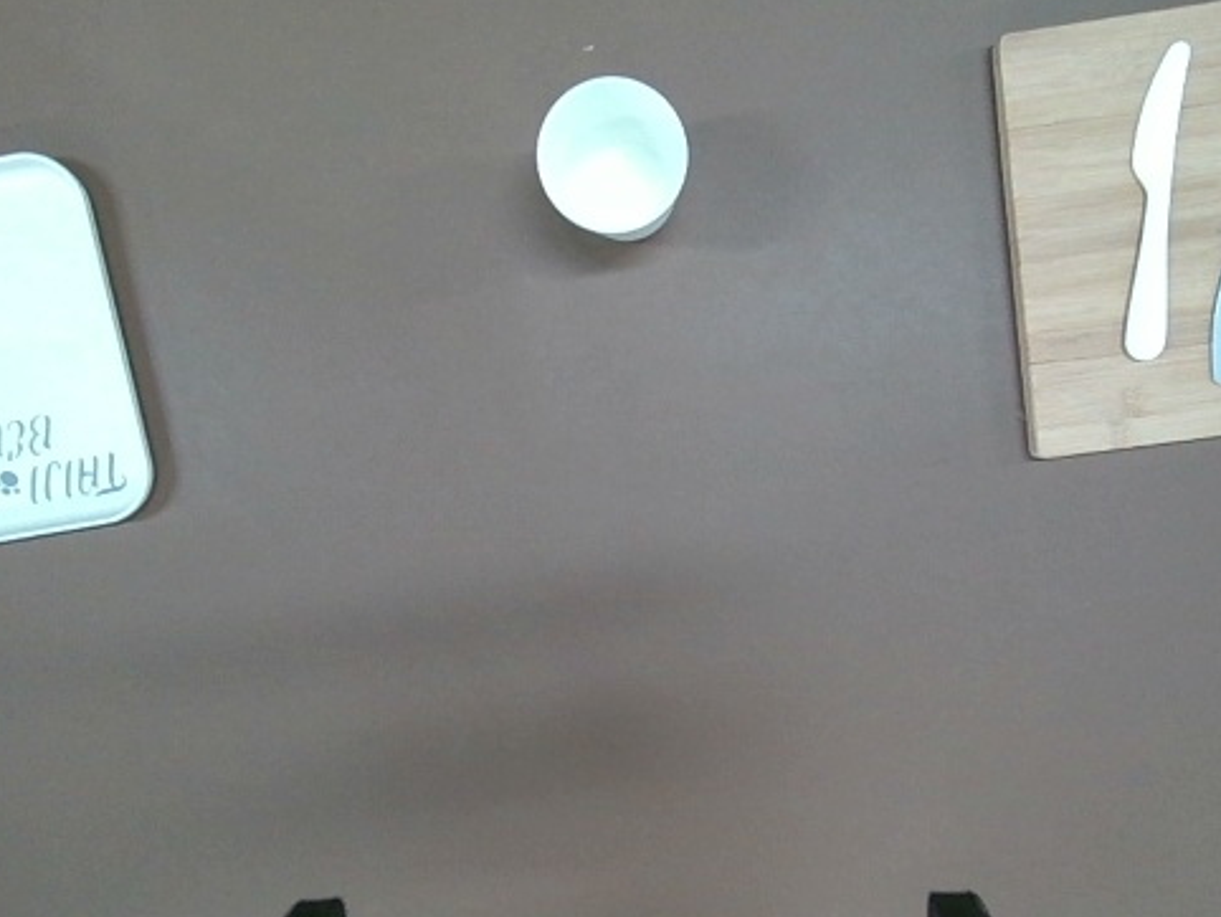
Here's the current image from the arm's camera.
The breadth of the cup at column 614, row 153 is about 75 mm.
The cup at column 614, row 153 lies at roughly 509 mm from the camera.
